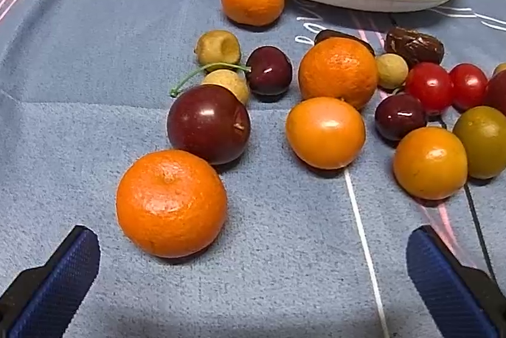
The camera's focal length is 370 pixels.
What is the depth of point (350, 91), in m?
0.184
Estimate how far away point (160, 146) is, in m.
0.189
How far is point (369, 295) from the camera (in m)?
0.141
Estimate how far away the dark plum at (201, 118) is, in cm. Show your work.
Physical size ≈ 3.8 cm
Edge pixels: (171, 104), (247, 140)
Apparent size = sqrt((247 - 171)^2 + (140 - 104)^2) = 84 px
Depth = focal length * physical size / apparent size = 370 * 3.8 / 84 = 16.7 cm
